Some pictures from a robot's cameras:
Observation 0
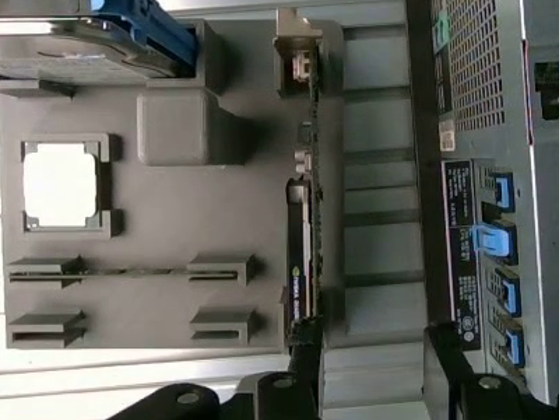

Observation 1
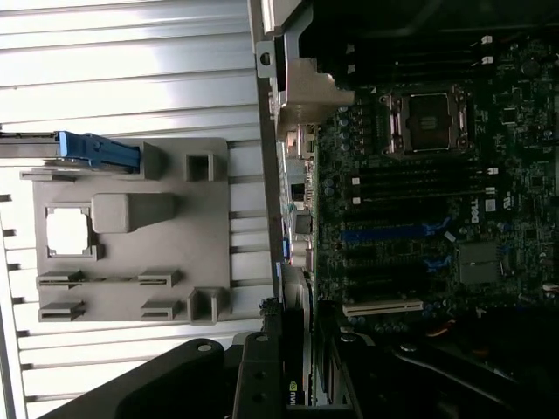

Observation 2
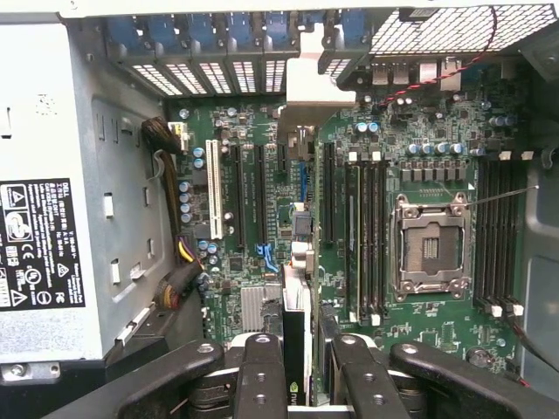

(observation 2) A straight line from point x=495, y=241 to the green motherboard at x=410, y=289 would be 93 mm long.
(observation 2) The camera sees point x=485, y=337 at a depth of 336 mm.
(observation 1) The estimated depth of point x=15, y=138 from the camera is 232 mm.
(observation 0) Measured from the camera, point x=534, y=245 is 183 mm away.
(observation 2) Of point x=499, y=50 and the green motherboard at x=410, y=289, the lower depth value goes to point x=499, y=50.
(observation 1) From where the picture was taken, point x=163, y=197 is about 351 mm away.
